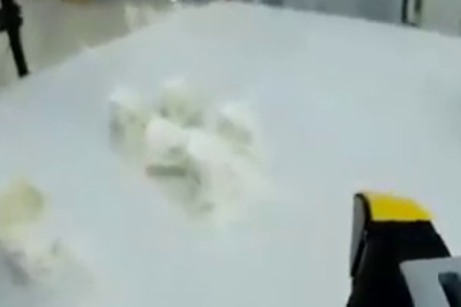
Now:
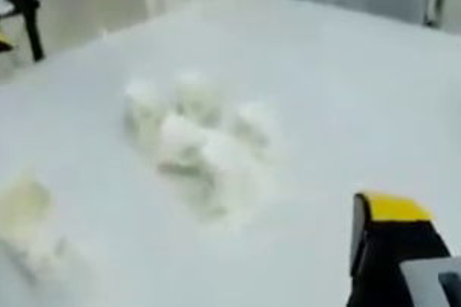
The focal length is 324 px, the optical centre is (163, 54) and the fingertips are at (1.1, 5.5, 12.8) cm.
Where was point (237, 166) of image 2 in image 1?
[222, 163]
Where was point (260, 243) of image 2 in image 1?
[250, 238]
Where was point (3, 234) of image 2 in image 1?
[0, 235]
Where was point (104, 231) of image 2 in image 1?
[96, 232]
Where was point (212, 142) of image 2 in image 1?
[196, 142]
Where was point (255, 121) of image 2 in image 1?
[239, 121]
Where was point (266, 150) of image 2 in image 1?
[251, 147]
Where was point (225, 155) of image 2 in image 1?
[209, 153]
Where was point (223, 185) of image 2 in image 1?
[209, 182]
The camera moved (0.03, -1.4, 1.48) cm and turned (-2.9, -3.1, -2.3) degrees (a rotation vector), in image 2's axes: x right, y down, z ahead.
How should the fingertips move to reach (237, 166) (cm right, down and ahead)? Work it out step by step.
Same point in image 1: (222, 163)
Lens distortion: too large to triangulate
Estimated depth ≈ 28.1 cm
Right of the camera ≈ 6.9 cm
Down from the camera ≈ 10.4 cm
From the fingertips = (right, down, depth) − fingertips = (6.9, 10.4, 28.1) − (1.1, 5.5, 12.8) = (5.8, 4.9, 15.3) cm
Between the fingers? no
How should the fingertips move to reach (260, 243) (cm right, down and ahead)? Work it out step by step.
Same point in image 1: (250, 238)
Lens distortion: too large to triangulate
Estimated depth ≈ 26.9 cm
Right of the camera ≈ 9.5 cm
Down from the camera ≈ 18.6 cm
From the fingertips = (right, down, depth) − fingertips = (9.5, 18.6, 26.9) − (1.1, 5.5, 12.8) = (8.4, 13.1, 14.1) cm
Between the fingers? no
